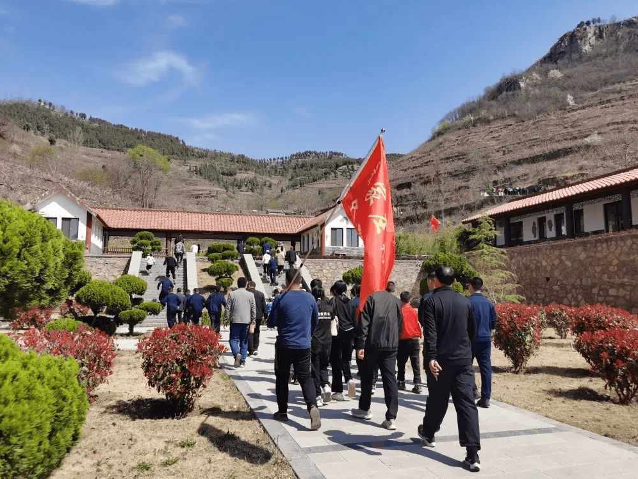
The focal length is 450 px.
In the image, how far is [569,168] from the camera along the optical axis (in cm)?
5437

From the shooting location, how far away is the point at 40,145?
6403 cm

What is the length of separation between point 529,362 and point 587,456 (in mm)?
5715

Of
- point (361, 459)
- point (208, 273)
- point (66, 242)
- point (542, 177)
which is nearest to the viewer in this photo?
point (361, 459)

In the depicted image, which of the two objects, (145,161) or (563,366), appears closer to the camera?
(563,366)

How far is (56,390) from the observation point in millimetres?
3366

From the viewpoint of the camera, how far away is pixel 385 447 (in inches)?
167

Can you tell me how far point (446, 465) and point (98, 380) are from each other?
408 centimetres

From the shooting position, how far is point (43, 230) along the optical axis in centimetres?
656

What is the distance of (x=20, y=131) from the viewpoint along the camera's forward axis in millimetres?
68093

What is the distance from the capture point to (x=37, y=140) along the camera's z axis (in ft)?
227

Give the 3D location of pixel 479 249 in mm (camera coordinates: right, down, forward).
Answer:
(8131, 489, 22740)

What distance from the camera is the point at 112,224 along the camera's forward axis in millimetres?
30271

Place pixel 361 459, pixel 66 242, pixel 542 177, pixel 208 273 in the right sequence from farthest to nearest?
1. pixel 542 177
2. pixel 208 273
3. pixel 66 242
4. pixel 361 459

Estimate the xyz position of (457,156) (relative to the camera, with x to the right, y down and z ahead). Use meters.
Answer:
(24.31, -14.66, 79.02)

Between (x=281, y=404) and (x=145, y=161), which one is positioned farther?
(x=145, y=161)

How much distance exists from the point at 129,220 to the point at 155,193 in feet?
92.0

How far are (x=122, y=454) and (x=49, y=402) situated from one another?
1222mm

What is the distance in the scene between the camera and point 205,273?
2443 centimetres

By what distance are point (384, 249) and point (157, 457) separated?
9.86 feet

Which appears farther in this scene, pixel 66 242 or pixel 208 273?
pixel 208 273

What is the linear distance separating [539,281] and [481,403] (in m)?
16.3

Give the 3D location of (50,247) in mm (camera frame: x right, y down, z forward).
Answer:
(-3950, 123, 6606)
